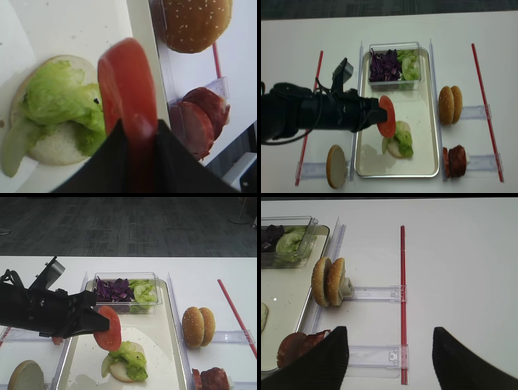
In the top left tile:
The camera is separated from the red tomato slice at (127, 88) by 10.6 centimeters.
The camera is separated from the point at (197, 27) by 28.0 centimeters.
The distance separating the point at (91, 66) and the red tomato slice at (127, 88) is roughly 14.5 centimeters.
